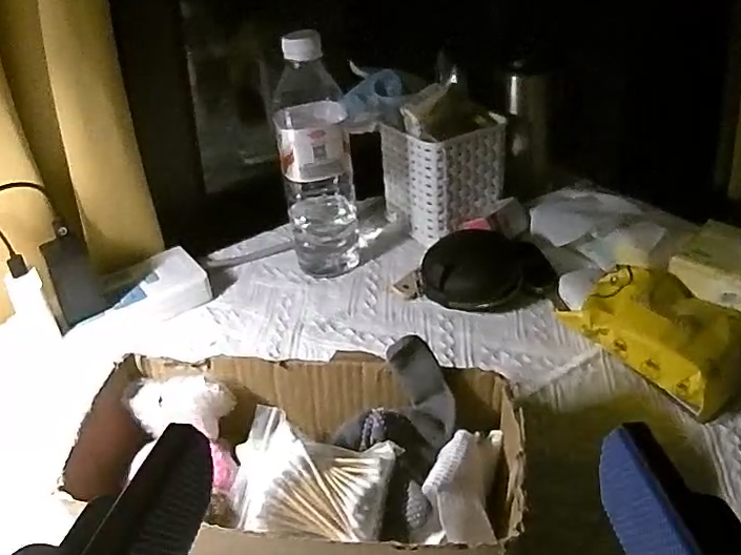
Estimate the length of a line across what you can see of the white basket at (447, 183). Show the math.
Physical size ≈ 11.9 cm
Edge pixels: (385, 186), (502, 175)
Size in pixels = sqrt((502 - 385)^2 + (186 - 175)^2) = 118 px
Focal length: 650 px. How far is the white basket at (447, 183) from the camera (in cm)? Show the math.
Depth = focal length * physical size / size in pixels = 650 * 11.9 / 118 = 65.6 cm
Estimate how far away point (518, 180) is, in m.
0.69
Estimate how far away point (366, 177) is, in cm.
72.5
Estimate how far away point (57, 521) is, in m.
0.37
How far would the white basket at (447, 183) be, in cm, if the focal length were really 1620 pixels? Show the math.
Depth = focal length * physical size / size in pixels = 1620 * 11.9 / 118 = 163.4 cm
